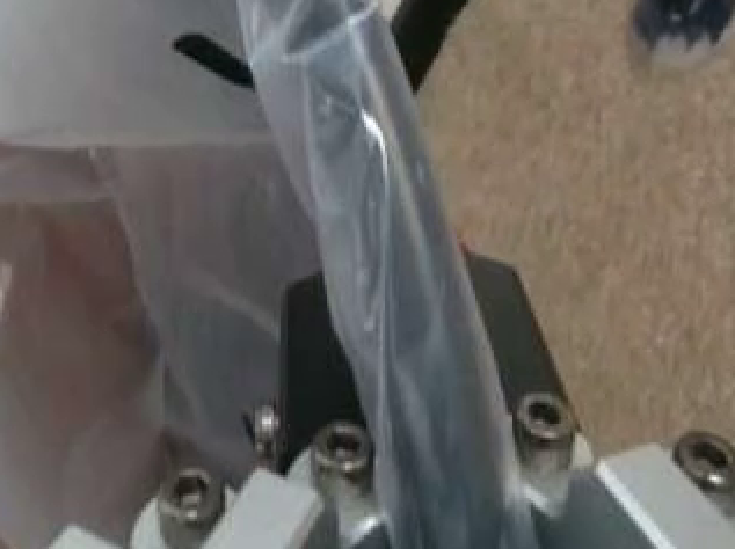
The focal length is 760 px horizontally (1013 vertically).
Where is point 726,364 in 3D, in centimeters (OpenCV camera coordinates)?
(18.5, 3.5, 40.6)

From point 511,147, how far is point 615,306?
0.108 metres

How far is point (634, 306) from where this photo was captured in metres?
0.446

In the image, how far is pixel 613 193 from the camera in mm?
458

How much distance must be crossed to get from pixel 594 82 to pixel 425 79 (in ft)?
0.445

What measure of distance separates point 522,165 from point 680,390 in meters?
0.146

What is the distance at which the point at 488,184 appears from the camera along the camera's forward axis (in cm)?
52.5

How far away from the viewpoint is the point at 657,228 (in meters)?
0.439

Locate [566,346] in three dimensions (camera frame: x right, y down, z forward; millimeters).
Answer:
(122, 33, 479)

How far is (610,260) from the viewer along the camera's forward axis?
0.458 meters

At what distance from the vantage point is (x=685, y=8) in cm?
43.0

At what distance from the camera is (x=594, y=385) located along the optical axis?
1.518 ft

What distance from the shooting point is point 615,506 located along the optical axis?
7.7cm

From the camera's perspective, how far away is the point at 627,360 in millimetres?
448

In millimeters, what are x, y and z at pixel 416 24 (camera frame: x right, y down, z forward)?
(33, -133, 535)
